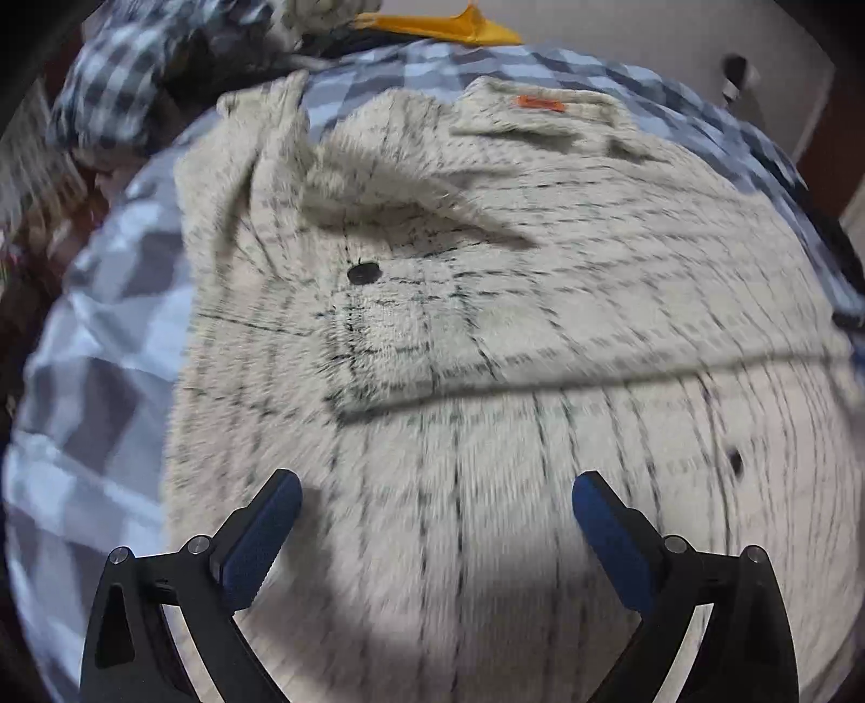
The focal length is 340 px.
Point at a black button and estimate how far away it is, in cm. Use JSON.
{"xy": [363, 271], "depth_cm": 16.1}
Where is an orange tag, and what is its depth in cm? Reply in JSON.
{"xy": [539, 104], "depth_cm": 28.7}
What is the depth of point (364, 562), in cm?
10.2
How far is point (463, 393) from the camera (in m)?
0.13
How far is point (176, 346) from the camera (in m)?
0.15
